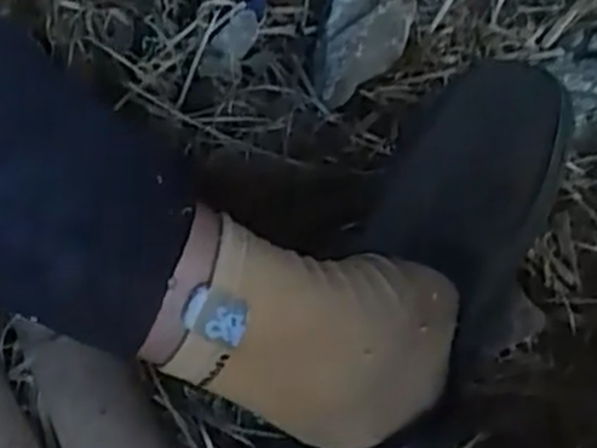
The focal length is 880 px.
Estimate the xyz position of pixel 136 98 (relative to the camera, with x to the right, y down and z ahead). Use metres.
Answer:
(-0.102, -0.079, 0.547)

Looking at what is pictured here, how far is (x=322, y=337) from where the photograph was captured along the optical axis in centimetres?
42.4

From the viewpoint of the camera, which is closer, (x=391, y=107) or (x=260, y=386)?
(x=260, y=386)

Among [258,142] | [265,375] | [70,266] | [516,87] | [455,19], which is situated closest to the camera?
[70,266]

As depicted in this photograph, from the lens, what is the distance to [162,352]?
0.427 m

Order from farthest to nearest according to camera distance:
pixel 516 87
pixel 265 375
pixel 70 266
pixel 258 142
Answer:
pixel 258 142 > pixel 516 87 > pixel 265 375 > pixel 70 266

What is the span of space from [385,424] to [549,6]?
1.199 feet

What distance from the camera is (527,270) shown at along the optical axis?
1.946ft

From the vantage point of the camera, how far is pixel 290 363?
427mm

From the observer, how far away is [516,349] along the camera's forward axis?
55.0 centimetres

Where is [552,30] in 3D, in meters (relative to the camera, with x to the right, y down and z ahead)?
(0.186, -0.142, 0.667)

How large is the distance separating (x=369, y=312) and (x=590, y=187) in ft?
0.809

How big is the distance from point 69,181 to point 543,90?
260 mm

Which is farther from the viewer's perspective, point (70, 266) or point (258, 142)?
point (258, 142)

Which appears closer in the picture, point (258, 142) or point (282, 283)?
point (282, 283)

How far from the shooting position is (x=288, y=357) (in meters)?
0.425

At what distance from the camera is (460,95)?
1.768ft

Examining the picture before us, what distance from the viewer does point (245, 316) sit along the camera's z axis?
0.419m

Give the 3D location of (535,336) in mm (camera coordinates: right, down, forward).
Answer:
(144, 69, 555)

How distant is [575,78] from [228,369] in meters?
0.369

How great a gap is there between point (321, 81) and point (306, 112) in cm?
2.2

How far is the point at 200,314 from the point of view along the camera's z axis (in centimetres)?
41.2

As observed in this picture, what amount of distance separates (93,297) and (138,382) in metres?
0.067
